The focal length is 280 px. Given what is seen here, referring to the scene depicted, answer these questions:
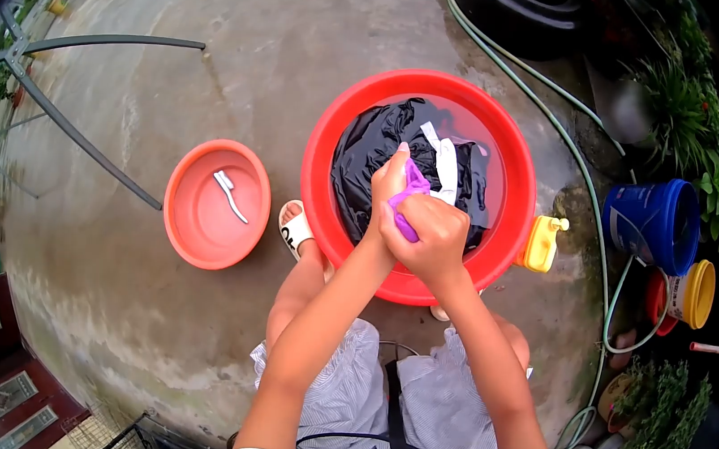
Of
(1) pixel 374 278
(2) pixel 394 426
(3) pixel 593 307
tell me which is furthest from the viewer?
(3) pixel 593 307

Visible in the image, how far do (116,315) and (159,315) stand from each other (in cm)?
35.3

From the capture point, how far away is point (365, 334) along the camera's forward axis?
0.495 metres

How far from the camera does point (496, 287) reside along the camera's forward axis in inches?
31.17

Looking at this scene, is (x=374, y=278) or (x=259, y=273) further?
(x=259, y=273)

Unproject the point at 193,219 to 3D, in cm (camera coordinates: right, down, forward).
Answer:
(-52.7, -2.0, 76.3)

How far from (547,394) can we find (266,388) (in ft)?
3.700

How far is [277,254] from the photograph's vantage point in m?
0.820

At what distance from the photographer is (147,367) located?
34.99 inches

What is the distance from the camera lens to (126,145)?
896mm

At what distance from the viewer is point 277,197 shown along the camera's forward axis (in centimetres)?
85.0

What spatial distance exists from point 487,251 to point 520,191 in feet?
0.614

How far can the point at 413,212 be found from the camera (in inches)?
9.27

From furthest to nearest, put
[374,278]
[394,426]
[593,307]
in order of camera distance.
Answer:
[593,307] → [394,426] → [374,278]

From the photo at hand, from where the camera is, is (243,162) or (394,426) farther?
(243,162)

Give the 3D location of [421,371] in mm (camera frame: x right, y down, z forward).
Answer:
(112, 258, 429)

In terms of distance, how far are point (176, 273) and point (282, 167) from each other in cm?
58.1

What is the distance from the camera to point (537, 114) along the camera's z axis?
2.509ft

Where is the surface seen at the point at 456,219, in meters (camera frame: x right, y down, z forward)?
(0.088, -0.005, 0.241)

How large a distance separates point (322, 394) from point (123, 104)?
1519 mm

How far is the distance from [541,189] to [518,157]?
254 mm

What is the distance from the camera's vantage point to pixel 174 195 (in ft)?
2.385
